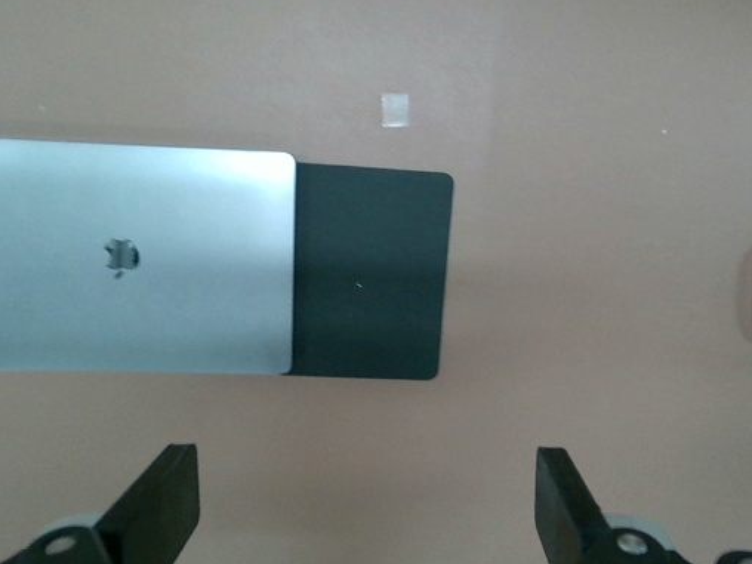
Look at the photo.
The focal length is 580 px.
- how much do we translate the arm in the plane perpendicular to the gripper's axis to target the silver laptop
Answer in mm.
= left: 265 / up: 17
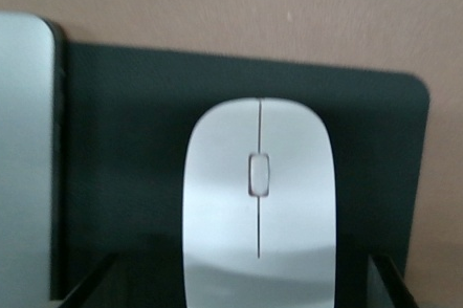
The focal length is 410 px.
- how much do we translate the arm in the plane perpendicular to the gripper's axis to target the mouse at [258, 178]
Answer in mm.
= right: 4 / up: 37
